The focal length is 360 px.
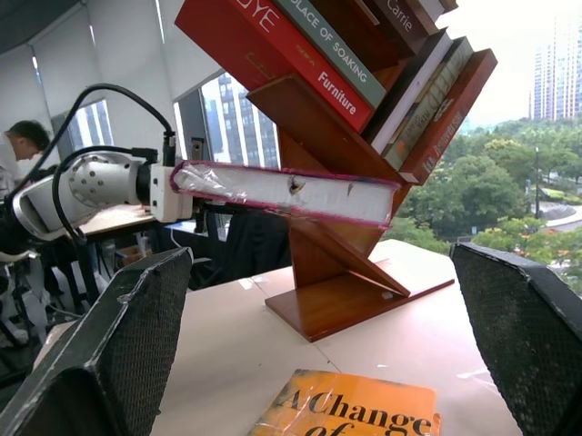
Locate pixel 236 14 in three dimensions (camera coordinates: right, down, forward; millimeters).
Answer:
(-51, -212, 364)

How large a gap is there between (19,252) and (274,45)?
368 millimetres

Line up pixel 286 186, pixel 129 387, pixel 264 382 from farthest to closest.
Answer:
pixel 264 382 → pixel 286 186 → pixel 129 387

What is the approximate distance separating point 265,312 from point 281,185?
1.113ft

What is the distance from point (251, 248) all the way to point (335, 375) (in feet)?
2.063

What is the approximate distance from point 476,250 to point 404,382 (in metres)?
0.327

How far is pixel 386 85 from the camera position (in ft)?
1.596

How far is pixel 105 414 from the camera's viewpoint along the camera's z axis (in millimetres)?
59

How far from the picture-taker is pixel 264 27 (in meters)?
0.374

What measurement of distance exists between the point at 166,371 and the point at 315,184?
0.681 feet

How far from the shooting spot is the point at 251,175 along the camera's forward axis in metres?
0.297

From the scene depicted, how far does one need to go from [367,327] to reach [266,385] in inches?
6.52

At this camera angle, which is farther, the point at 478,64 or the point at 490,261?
the point at 478,64

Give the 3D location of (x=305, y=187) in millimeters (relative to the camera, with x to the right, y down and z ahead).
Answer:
(15, -24, 276)

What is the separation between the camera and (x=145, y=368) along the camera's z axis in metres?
0.069

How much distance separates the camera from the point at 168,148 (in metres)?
0.339

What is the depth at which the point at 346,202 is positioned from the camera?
0.266m

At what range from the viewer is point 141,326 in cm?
6.9

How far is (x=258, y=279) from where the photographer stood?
0.711m

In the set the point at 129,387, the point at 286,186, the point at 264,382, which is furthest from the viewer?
the point at 264,382

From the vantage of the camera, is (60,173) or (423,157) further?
(423,157)

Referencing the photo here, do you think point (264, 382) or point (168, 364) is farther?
point (264, 382)

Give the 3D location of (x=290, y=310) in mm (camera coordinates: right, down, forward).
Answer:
(7, 145, 561)
